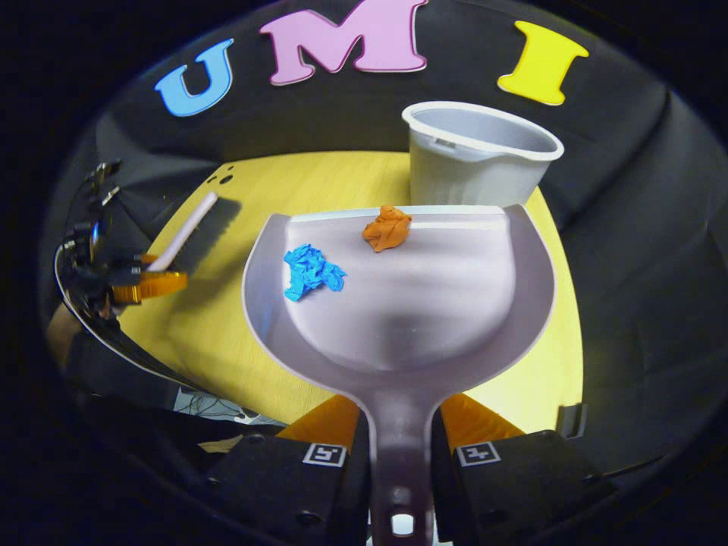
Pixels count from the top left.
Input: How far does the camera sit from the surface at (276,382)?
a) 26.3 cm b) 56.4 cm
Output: a)
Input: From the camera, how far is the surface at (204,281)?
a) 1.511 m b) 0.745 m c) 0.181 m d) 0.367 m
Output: d)
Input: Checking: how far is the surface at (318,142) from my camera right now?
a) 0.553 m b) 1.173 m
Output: a)
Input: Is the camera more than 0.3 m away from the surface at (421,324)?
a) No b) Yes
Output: a)
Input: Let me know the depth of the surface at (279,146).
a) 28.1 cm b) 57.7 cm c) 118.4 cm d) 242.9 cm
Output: b)
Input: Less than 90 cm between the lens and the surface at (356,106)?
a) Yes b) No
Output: a)
